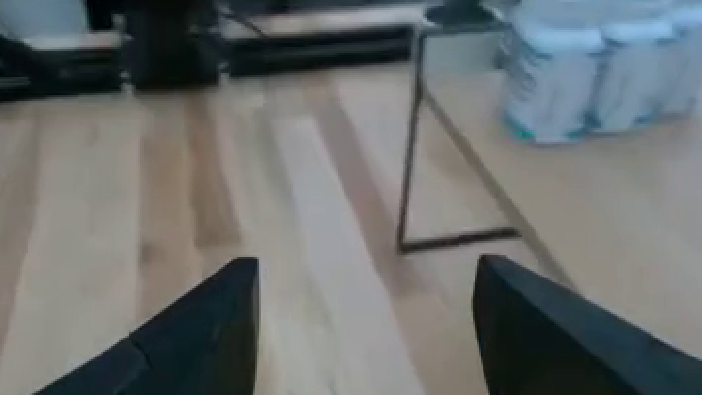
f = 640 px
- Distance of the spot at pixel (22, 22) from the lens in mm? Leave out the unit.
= 1077
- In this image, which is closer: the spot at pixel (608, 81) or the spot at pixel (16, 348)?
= spot at pixel (608, 81)
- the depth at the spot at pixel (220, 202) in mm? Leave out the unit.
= 562
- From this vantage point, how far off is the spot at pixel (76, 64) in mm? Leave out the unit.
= 746
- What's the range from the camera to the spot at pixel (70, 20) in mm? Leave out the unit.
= 1129
